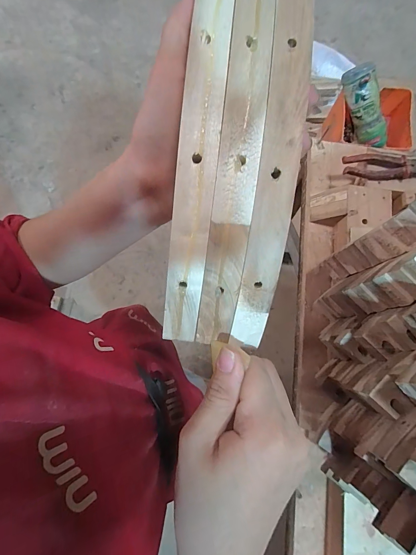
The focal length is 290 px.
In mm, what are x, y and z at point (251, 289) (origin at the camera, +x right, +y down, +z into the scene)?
(24, 6, 157)

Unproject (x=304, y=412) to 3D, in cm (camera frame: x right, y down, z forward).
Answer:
(15.8, 22.1, 47.8)

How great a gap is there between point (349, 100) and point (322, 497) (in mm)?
753

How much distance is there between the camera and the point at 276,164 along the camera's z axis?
5.53 inches

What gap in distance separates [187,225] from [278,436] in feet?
0.366

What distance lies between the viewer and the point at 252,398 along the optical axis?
0.151 metres

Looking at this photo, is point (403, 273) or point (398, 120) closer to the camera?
point (403, 273)

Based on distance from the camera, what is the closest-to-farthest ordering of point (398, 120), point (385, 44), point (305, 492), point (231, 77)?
point (231, 77)
point (305, 492)
point (398, 120)
point (385, 44)

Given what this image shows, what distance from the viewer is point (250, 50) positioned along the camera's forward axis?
138 millimetres

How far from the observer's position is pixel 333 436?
1.310ft

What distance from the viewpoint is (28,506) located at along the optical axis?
16.9 cm

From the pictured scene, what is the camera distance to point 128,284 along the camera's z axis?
1.345 metres

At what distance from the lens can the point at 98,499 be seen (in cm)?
21.5

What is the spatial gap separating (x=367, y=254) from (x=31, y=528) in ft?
1.369

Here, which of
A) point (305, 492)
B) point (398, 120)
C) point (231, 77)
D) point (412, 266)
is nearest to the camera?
point (231, 77)

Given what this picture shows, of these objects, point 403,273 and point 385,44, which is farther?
point 385,44

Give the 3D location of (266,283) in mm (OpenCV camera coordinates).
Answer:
(32, 3, 157)

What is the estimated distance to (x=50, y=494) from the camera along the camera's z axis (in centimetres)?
18.6

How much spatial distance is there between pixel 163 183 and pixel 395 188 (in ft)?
1.752

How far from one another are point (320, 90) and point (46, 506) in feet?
4.373

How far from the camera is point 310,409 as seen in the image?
1.551ft

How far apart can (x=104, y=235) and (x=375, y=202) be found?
50.6 centimetres

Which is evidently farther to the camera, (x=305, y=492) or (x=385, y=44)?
(x=385, y=44)
